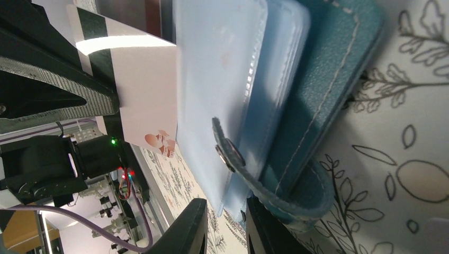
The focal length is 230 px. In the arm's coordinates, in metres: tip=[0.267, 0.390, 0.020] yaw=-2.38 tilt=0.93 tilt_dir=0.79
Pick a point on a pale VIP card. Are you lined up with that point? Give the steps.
Pale VIP card: at (142, 59)
Where the gripper would land, going straight down: (238, 205)
Offset right in the picture: about -0.054 m
Offset up in the picture: about 0.055 m
Picture right, in the arm's axes = (cos(yaw), sin(yaw)) = (cos(-2.38), sin(-2.38)) = (-0.724, -0.690)
Picture up, in the arm's axes = (-sin(yaw), cos(yaw)) = (0.690, -0.724)
Move = offset right * picture right + offset up * picture up = -0.054 * (-0.724, -0.690) + 0.055 * (0.690, -0.724) = (0.077, -0.003) m
New position = tip + move = (0.267, 0.390) + (0.077, -0.003) = (0.344, 0.387) m
Length of the move = sqrt(0.077^2 + (-0.003)^2) = 0.077 m
Lined up (within 0.02 m)? 0.077 >= 0.02, so no
